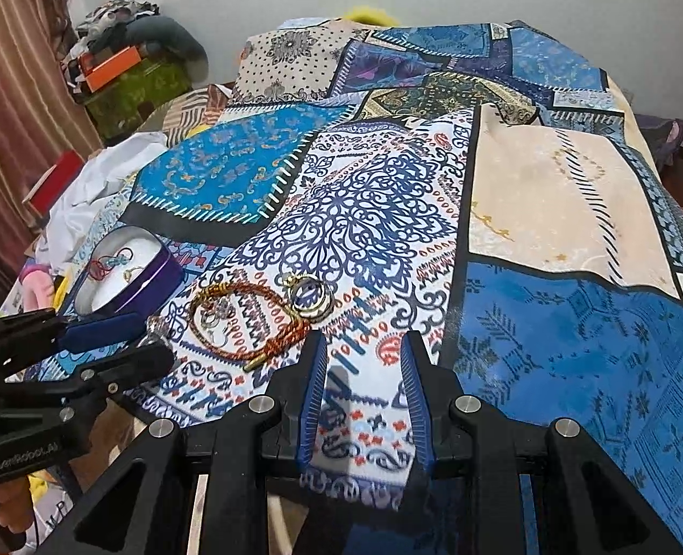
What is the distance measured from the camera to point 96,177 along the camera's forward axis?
27.41 inches

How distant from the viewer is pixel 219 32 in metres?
1.26

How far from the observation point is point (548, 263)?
6.34 inches

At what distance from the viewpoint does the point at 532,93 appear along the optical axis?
421 mm

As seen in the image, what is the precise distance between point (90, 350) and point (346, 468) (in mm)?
173

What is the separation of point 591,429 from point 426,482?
7.0 cm

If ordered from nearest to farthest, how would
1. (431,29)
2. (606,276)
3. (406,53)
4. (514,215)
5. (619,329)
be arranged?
(619,329), (606,276), (514,215), (406,53), (431,29)

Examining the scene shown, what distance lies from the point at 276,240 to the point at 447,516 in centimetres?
16.6

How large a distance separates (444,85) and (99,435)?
20.40 inches

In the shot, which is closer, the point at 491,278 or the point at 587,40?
the point at 491,278

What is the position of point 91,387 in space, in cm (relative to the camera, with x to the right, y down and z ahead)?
(-10.6, 4.8, 10.6)

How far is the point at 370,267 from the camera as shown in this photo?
0.563 feet

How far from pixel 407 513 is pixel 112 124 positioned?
1933 millimetres

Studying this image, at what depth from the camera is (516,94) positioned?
0.38 metres

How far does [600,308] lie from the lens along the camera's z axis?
136mm

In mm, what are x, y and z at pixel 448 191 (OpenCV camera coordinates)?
(71, -57, 208)

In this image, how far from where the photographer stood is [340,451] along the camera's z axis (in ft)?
0.36

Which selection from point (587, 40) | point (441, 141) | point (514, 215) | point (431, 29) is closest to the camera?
point (514, 215)

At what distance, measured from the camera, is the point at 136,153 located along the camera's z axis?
821 mm

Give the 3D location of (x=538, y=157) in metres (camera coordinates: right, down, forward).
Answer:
(0.170, -0.102, 0.238)

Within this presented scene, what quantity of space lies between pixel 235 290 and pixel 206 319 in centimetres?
2.4

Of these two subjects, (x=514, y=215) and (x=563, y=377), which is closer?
(x=563, y=377)
